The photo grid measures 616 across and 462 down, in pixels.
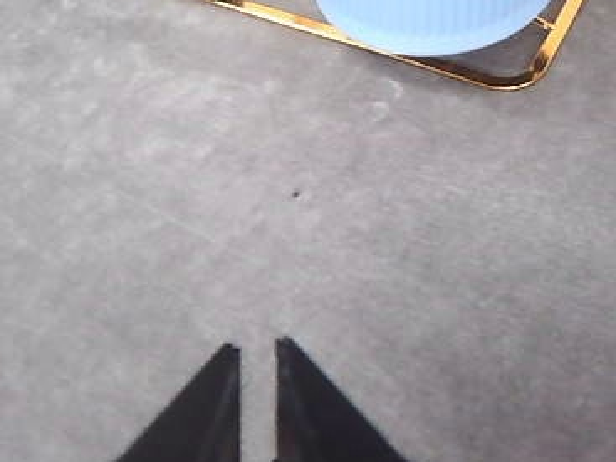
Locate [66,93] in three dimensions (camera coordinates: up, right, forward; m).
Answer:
(0.062, -0.108, 0.331)

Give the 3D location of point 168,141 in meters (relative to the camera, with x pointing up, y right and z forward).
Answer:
(0.036, -0.057, 0.305)

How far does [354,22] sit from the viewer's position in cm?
25.1

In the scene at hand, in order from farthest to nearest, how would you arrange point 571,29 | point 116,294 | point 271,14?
point 271,14 > point 571,29 > point 116,294

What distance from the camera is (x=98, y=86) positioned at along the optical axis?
32.9 centimetres

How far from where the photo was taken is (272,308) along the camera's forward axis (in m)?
0.26

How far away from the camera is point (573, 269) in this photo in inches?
9.69

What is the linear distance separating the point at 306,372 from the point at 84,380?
165 mm

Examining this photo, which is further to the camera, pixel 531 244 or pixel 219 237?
pixel 219 237

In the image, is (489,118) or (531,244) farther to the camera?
(489,118)

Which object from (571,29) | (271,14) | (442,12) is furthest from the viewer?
(271,14)

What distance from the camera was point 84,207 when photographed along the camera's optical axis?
0.30 m

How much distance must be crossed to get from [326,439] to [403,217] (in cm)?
17.9

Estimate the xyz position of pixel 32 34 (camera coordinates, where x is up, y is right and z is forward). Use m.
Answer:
(0.095, -0.134, 0.357)

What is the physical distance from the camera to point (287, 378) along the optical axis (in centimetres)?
11.1

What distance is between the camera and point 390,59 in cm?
30.4

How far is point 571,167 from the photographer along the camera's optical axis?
26.4 cm

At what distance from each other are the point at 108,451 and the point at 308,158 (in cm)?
12.5

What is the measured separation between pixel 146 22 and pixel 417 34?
0.15 meters

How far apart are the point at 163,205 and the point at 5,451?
0.10 m

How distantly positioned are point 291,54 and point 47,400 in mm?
166

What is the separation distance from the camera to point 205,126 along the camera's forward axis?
0.31 meters

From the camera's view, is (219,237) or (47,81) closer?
(219,237)
